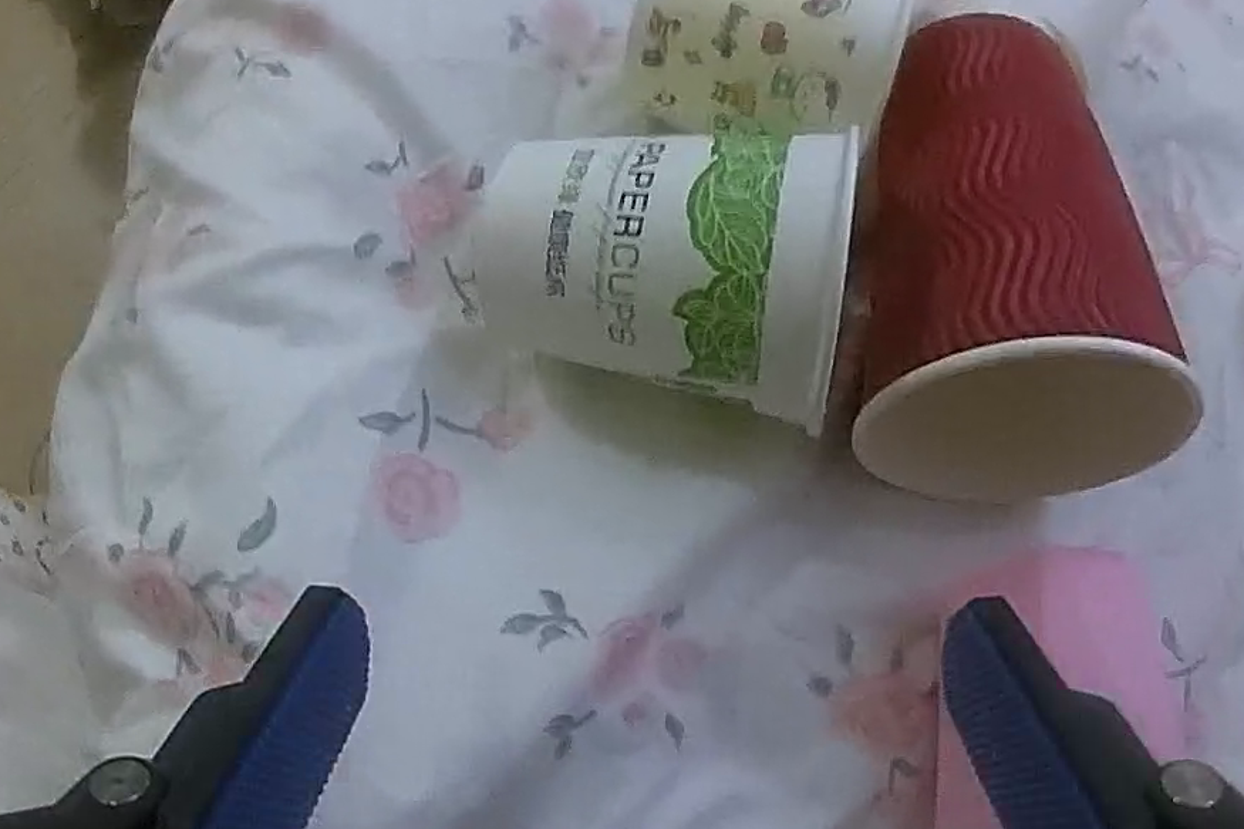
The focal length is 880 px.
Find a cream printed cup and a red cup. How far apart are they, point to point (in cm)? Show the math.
Cream printed cup: at (674, 259), depth ≈ 18.0 cm
Red cup: at (1021, 356), depth ≈ 16.1 cm
Difference in the image plane ≈ 7.0 cm
Depth difference = 18.0 - 16.1 = 1.9 cm
Total distance = √(difference in the image plane² + depth difference²) = √(7.0² + 1.9²) = 7.3 cm
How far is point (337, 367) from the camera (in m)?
0.199
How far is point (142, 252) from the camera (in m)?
0.211
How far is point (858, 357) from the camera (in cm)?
20.6
